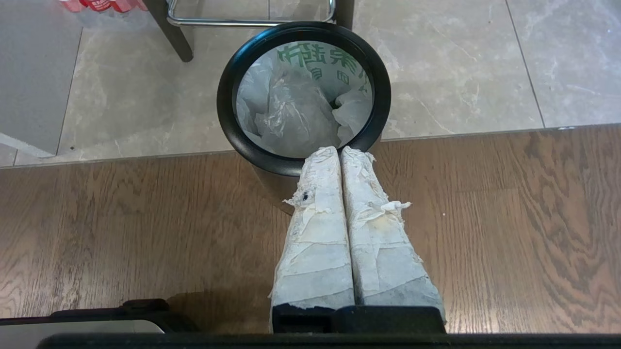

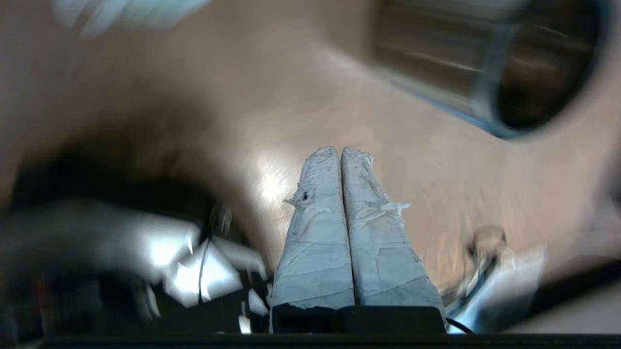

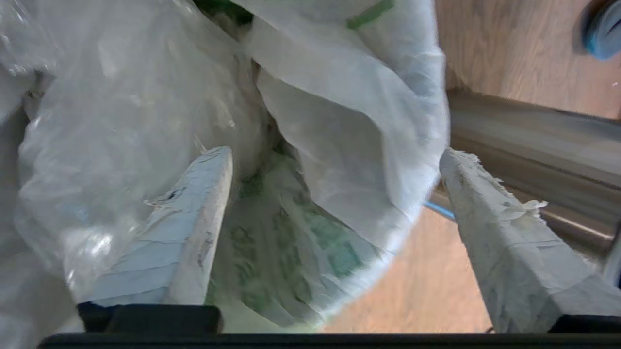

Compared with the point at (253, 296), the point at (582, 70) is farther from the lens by 0.525 m.
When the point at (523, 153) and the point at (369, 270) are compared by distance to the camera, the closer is the point at (369, 270).
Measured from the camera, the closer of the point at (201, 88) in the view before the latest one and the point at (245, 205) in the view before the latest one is the point at (201, 88) in the view before the latest one.
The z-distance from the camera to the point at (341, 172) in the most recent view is 0.167 m.
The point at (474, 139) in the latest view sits 0.472 m from the camera.
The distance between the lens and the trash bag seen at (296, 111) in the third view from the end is 0.434 m.
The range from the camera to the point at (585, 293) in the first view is 0.577 m.
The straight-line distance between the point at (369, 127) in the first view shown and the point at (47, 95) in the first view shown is 0.770 m.
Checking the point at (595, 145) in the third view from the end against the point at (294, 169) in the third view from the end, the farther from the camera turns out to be the point at (595, 145) in the third view from the end.
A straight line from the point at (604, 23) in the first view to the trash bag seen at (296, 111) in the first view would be 0.841 m long.
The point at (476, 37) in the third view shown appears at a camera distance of 0.519 m.
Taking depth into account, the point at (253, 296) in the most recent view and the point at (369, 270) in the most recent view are 0.064 m apart.
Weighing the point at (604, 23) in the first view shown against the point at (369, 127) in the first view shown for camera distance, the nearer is the point at (369, 127) in the first view shown.
